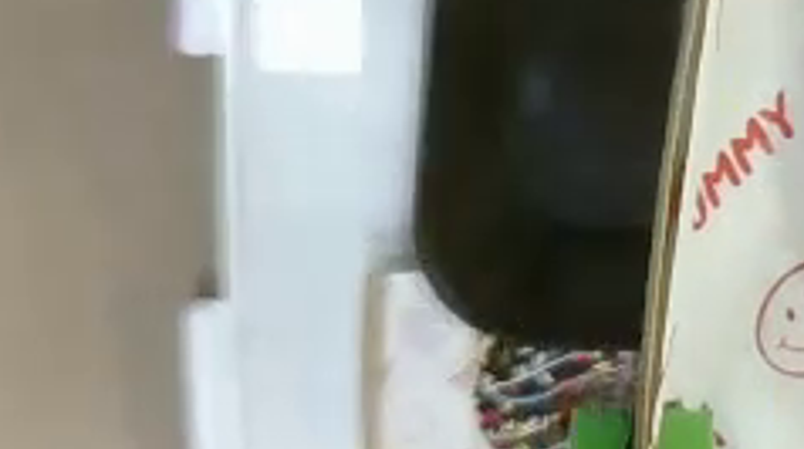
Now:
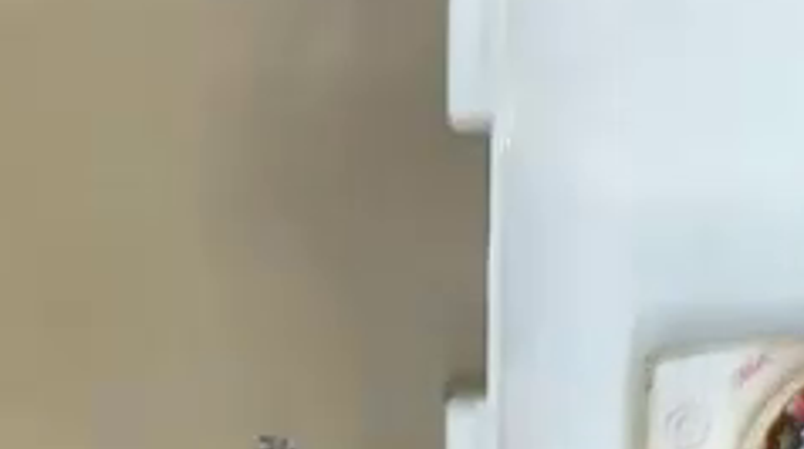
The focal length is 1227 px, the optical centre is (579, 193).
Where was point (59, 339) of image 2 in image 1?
out of view
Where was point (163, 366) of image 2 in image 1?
out of view
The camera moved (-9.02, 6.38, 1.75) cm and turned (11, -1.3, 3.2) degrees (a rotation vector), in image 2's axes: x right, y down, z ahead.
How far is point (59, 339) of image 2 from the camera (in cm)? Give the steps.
Same point in image 1: out of view, so can't triangulate
Depth ~ 42.7 cm
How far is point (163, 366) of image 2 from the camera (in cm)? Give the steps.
Same point in image 1: out of view, so can't triangulate
Depth ~ 43.4 cm
